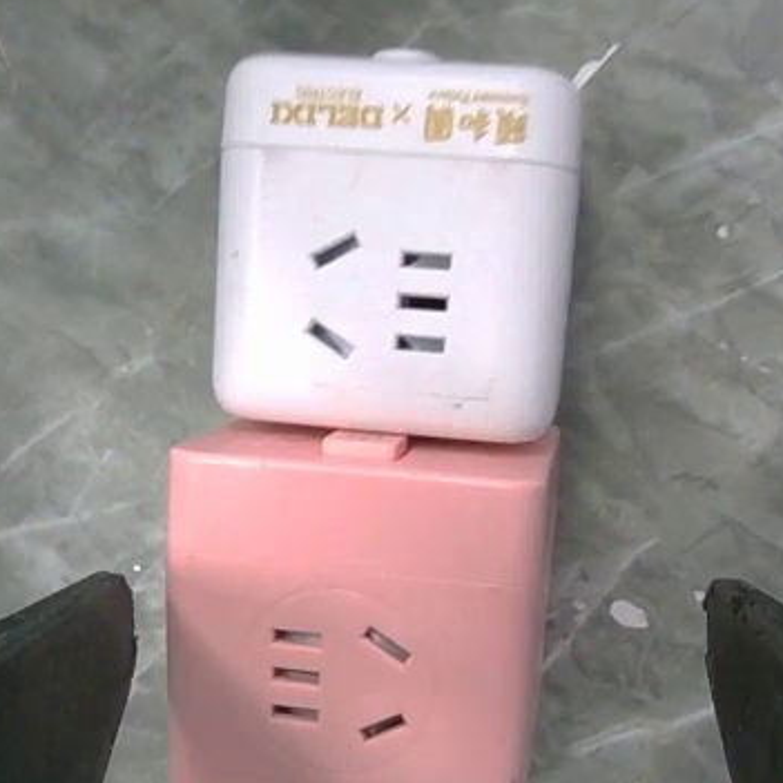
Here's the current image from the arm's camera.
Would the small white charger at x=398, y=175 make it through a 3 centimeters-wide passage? No
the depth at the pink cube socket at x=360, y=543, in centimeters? I'd estimate 14.6 centimeters.
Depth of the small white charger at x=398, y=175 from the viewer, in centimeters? That's 14.7 centimeters.
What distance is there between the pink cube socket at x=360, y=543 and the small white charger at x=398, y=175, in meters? I'd say 0.056 meters.
